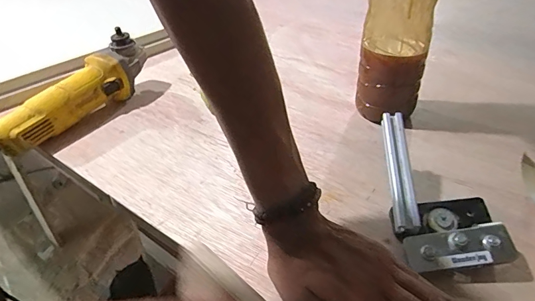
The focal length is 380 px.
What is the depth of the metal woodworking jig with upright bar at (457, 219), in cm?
37.2
